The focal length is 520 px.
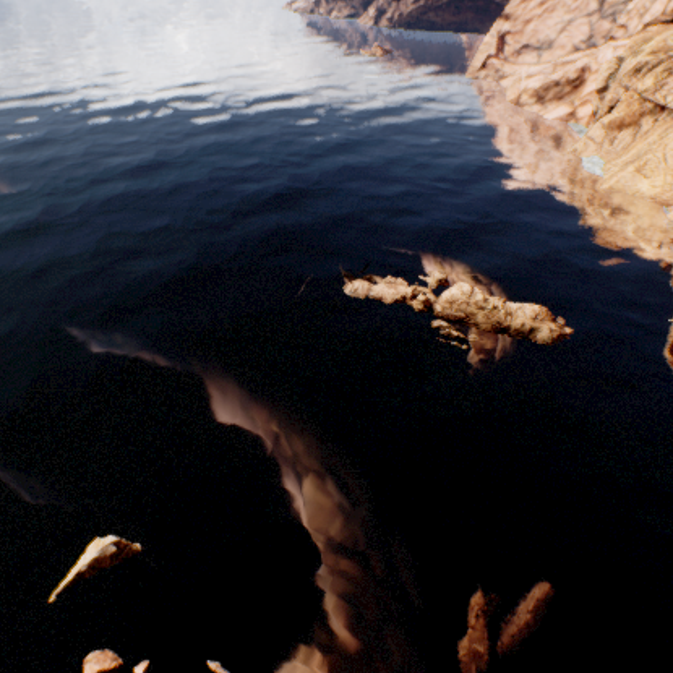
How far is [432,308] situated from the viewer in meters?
42.9

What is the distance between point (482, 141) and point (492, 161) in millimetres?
8302

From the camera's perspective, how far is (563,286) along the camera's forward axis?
4713 cm

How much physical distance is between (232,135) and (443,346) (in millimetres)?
52644

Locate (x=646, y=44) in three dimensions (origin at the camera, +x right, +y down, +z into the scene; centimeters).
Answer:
(4096, -3911, 7068)

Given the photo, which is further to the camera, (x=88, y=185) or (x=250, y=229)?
(x=88, y=185)

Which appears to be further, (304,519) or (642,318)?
(642,318)

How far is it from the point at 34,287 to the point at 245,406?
76.3 feet

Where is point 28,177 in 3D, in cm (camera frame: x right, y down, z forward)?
(-3782, -1965, 5977)

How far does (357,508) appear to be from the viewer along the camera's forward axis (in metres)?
28.4

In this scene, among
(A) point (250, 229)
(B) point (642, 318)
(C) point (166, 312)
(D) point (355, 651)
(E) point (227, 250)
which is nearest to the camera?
(D) point (355, 651)

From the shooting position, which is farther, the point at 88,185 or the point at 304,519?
the point at 88,185

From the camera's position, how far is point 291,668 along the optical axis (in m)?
22.3

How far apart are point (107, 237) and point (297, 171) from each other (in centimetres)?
2636

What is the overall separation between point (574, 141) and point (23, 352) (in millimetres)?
78349

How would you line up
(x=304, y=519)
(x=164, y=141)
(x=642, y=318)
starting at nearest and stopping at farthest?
(x=304, y=519) → (x=642, y=318) → (x=164, y=141)

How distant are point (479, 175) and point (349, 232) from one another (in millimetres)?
23764

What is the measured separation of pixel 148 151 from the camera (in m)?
68.3

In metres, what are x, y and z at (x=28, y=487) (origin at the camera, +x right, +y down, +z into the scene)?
(-16.95, 8.20, 27.66)

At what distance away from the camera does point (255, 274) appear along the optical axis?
4568 cm

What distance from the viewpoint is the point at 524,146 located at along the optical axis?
76.3m

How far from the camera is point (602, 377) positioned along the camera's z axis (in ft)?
125

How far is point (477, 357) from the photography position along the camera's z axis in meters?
38.8
